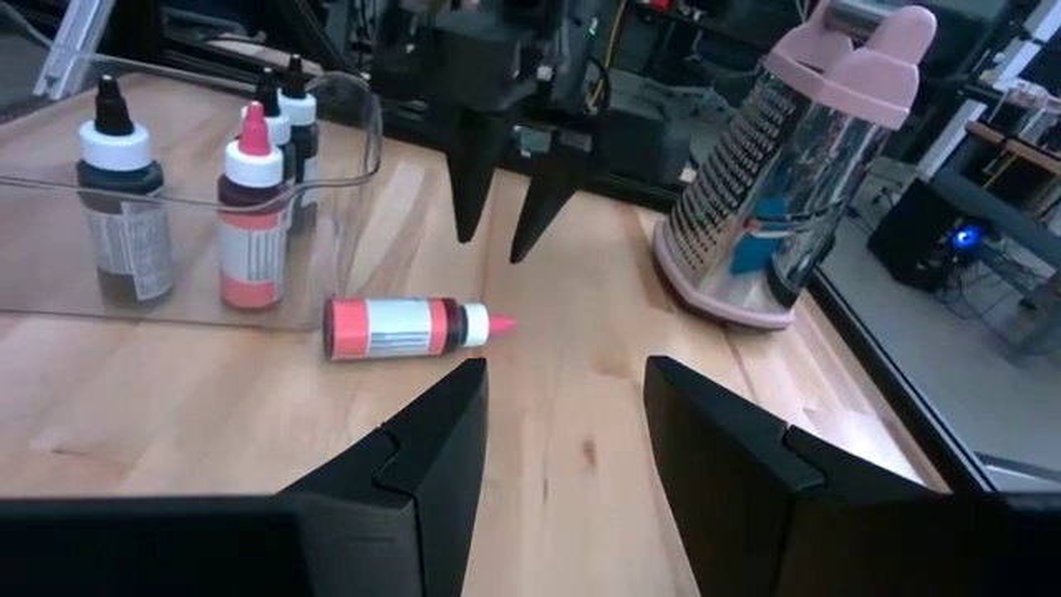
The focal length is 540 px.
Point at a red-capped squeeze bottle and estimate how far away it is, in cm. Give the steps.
Pixel: (377, 329)
Edge pixels: (324, 330), (511, 330)
Apparent size = 511 - 324 = 187 px
Actual size ≈ 11.5 cm
Distance = focal length · actual size / apparent size = 540 · 11.5 / 187 = 33.2 cm
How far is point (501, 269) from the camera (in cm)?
43.8
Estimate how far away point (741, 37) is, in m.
3.981
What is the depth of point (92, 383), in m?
0.256
